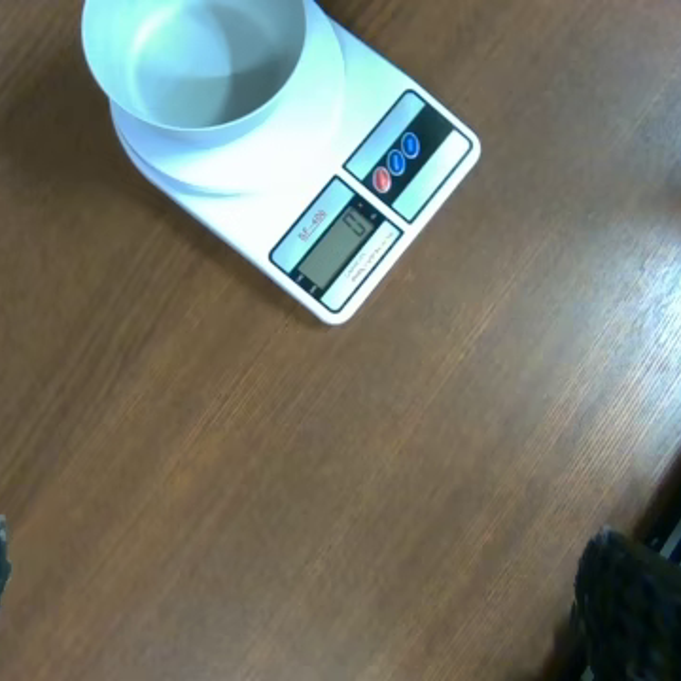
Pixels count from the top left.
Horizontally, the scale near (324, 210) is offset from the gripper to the right.
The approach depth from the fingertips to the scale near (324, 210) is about 30.3 cm.
